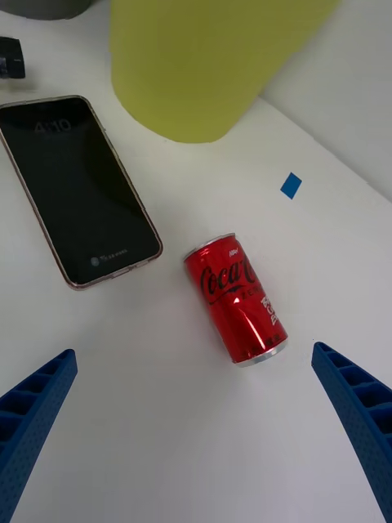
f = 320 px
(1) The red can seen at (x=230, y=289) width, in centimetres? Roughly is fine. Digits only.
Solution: 5
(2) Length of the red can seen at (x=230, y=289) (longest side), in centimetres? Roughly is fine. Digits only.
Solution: 10
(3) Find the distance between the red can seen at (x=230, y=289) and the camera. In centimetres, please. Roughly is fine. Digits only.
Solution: 26
